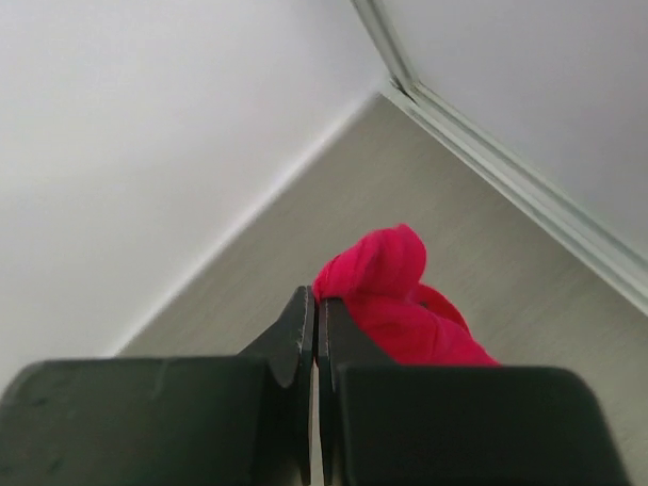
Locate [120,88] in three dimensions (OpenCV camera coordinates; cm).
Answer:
(-23.6, -17.9, 48.3)

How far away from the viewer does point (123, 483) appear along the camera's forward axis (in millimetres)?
29

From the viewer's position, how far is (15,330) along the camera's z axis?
2.159ft

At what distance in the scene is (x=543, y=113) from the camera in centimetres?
41.5

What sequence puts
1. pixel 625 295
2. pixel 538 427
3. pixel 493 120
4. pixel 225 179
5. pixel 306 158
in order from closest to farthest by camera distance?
pixel 538 427
pixel 625 295
pixel 493 120
pixel 225 179
pixel 306 158

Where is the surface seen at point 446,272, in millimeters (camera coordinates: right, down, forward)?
(163, 39, 557)

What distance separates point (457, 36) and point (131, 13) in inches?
13.63

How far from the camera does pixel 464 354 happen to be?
0.148 m

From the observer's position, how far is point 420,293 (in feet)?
0.509

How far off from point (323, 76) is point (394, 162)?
0.168m

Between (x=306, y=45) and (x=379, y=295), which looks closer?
(x=379, y=295)

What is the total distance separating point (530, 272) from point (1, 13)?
0.615 metres

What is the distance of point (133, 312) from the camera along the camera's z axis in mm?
771

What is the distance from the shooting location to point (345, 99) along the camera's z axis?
67.3 centimetres

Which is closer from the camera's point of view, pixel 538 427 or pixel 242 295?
pixel 538 427

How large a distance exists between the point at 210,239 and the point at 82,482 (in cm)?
73.3

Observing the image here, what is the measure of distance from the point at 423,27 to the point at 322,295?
476 mm

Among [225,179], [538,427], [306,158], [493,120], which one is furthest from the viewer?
[306,158]

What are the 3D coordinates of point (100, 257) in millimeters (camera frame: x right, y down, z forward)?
(-345, 22, 642)

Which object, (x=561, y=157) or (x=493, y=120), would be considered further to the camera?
(x=493, y=120)

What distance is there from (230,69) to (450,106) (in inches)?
12.79

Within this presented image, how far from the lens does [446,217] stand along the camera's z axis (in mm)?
580

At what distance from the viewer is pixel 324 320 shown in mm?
107
